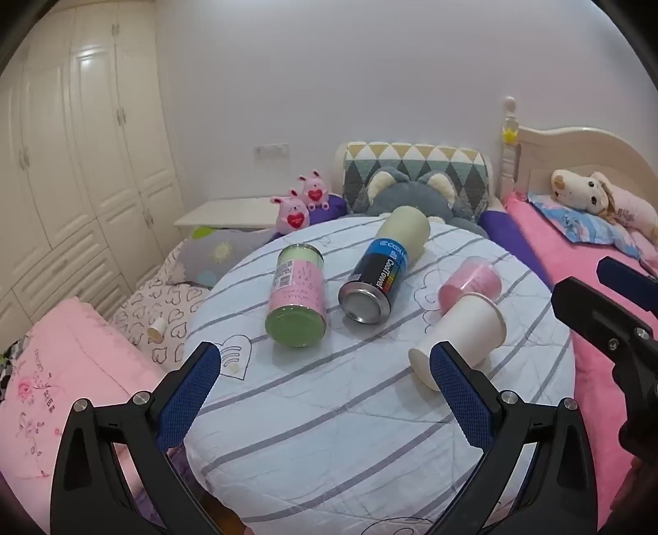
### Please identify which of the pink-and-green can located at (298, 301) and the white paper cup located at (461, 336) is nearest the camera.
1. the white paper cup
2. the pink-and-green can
1

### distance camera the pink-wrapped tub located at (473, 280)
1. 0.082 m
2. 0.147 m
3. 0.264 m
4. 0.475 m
3

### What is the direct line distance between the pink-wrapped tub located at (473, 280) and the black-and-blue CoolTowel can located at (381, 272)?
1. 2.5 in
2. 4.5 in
2

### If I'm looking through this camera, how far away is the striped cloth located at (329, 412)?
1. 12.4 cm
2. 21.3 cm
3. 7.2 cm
2

